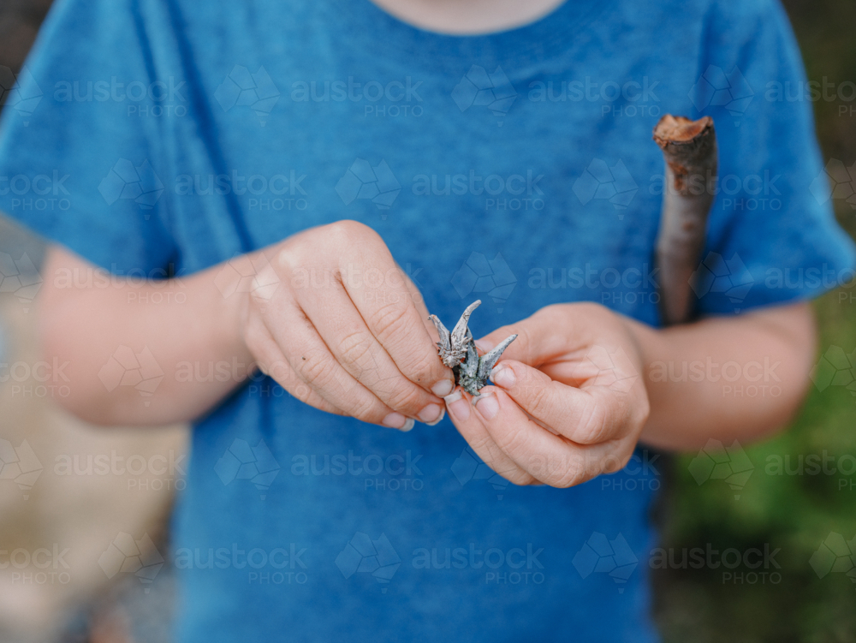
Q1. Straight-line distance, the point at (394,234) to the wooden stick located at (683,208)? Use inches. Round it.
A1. About 6 inches.

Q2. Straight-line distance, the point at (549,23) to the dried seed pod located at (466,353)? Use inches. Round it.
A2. About 8 inches.

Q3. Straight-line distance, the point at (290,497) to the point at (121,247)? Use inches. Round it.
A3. About 7 inches.

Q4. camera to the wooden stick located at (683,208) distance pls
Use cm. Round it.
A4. About 43 centimeters.

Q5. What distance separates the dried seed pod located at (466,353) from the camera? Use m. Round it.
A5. About 0.38 meters.

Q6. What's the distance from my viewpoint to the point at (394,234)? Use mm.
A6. About 467 millimeters.

